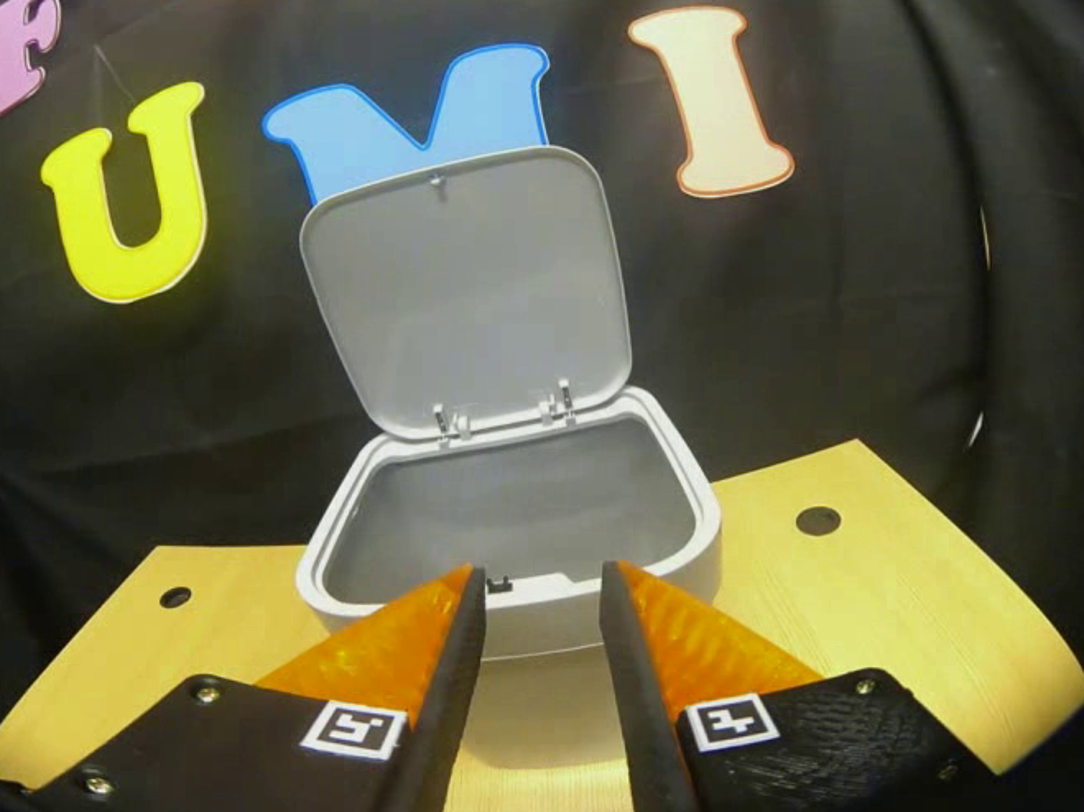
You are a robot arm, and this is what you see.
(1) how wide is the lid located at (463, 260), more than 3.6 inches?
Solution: Yes.
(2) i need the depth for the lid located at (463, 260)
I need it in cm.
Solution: 31.8 centimeters.
